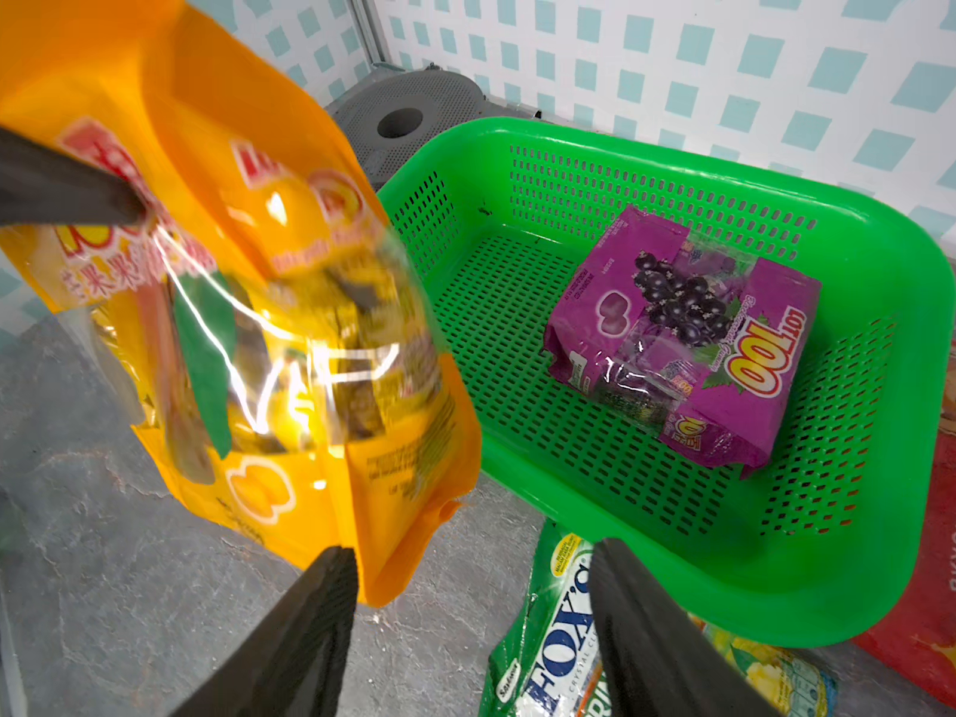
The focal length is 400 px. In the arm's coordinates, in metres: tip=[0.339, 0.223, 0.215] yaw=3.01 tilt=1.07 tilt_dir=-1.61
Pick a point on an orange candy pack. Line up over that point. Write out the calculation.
Orange candy pack: at (308, 429)
Going straight down, the gripper lands at: (523, 619)
Gap right in the image ≈ -0.047 m
Gap up in the image ≈ 0.034 m
Image right, in the arm's axes = (cos(yaw), sin(yaw)) = (cos(3.01), sin(3.01)) = (-0.991, 0.131)
Image up, in the arm's axes = (-sin(yaw), cos(yaw)) = (-0.131, -0.991)
Move = gap right × image right + gap up × image up = -0.047 × (-0.991, 0.131) + 0.034 × (-0.131, -0.991) = (0.042, -0.040) m
Goal = tip + move = (0.339, 0.223) + (0.042, -0.040) = (0.381, 0.183) m
Distance to move = √(0.042² + (-0.040)²) = 0.058 m
Lined up already (within 0.02 m)? 0.058 ≥ 0.02, so no
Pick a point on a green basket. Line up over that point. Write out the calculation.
Green basket: at (781, 554)
Going straight down, the gripper lands at: (523, 619)
Gap right in the image ≈ 0.146 m
Gap up in the image ≈ 0.028 m
Image right, in the arm's axes = (cos(yaw), sin(yaw)) = (cos(3.01), sin(3.01)) = (-0.991, 0.131)
Image up, in the arm's axes = (-sin(yaw), cos(yaw)) = (-0.131, -0.991)
Move = gap right × image right + gap up × image up = 0.146 × (-0.991, 0.131) + 0.028 × (-0.131, -0.991) = (-0.148, -0.009) m
Goal = tip + move = (0.339, 0.223) + (-0.148, -0.009) = (0.191, 0.214) m
Distance to move = √((-0.148)² + (-0.009)²) = 0.148 m
Lined up already (within 0.02 m)? 0.148 ≥ 0.02, so no
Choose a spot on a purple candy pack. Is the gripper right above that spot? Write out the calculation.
Purple candy pack: at (678, 327)
Going straight down, the gripper lands at: (523, 619)
Gap right in the image ≈ 0.120 m
Gap up in the image ≈ 0.158 m
Image right, in the arm's axes = (cos(yaw), sin(yaw)) = (cos(3.01), sin(3.01)) = (-0.991, 0.131)
Image up, in the arm's axes = (-sin(yaw), cos(yaw)) = (-0.131, -0.991)
Move = gap right × image right + gap up × image up = 0.120 × (-0.991, 0.131) + 0.158 × (-0.131, -0.991) = (-0.140, -0.141) m
Goal = tip + move = (0.339, 0.223) + (-0.140, -0.141) = (0.199, 0.082) m
Distance to move = √((-0.140)² + (-0.141)²) = 0.199 m
Lined up (within 0.02 m)? 0.199 ≥ 0.02, so no
